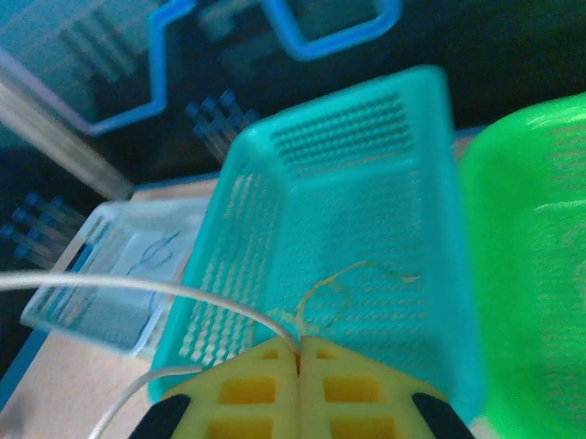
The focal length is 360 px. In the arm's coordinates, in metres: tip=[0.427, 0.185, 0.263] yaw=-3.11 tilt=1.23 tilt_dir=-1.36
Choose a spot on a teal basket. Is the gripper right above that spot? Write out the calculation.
Teal basket: at (339, 185)
Spot straight below the gripper: below the picture
Error right in the picture ≈ -0.055 m
Error up in the picture ≈ 0.320 m
Picture right, in the arm's axes = (cos(yaw), sin(yaw)) = (cos(-3.11), sin(-3.11)) = (-1.000, -0.032)
Picture up, in the arm's axes = (-sin(yaw), cos(yaw)) = (0.032, -1.000)
Move = error right · picture right + error up · picture up = -0.055 · (-1.000, -0.032) + 0.320 · (0.032, -1.000) = (0.065, -0.318) m
Target = tip + move = (0.427, 0.185) + (0.065, -0.318) = (0.492, -0.133) m
Distance to move = √(0.065² + (-0.318)²) = 0.325 m
Lined up (within 0.02 m)? 0.325 ≥ 0.02, so no
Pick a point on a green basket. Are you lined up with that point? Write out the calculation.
Green basket: at (524, 166)
Spot straight below the gripper: below the picture
Error right in the picture ≈ 0.129 m
Error up in the picture ≈ 0.210 m
Picture right, in the arm's axes = (cos(yaw), sin(yaw)) = (cos(-3.11), sin(-3.11)) = (-1.000, -0.032)
Picture up, in the arm's axes = (-sin(yaw), cos(yaw)) = (0.032, -1.000)
Move = error right · picture right + error up · picture up = 0.129 · (-1.000, -0.032) + 0.210 · (0.032, -1.000) = (-0.122, -0.214) m
Target = tip + move = (0.427, 0.185) + (-0.122, -0.214) = (0.305, -0.029) m
Distance to move = √((-0.122)² + (-0.214)²) = 0.246 m
Lined up (within 0.02 m)? 0.246 ≥ 0.02, so no
